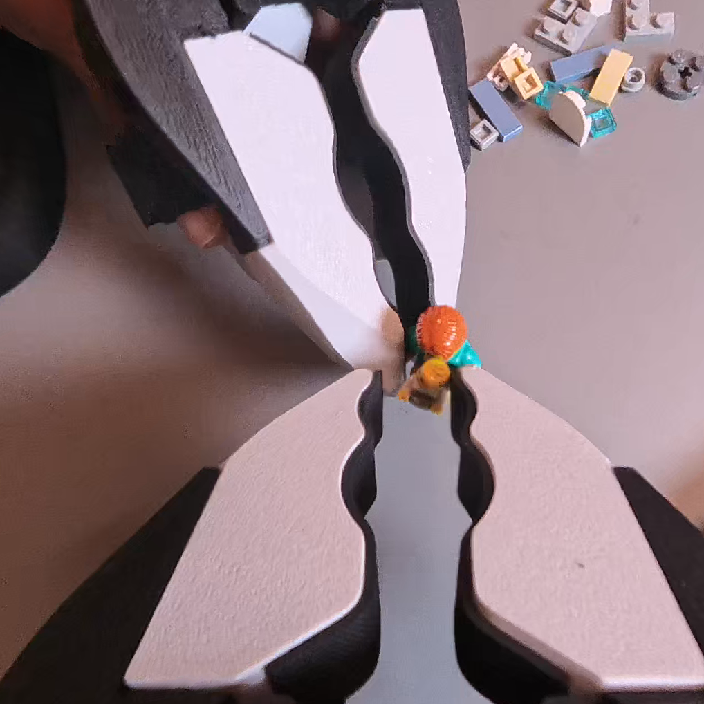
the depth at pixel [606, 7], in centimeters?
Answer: 20.3 cm.
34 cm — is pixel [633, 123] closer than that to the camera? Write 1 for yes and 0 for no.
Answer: 1
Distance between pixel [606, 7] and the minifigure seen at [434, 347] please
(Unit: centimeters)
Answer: 15.6 cm.
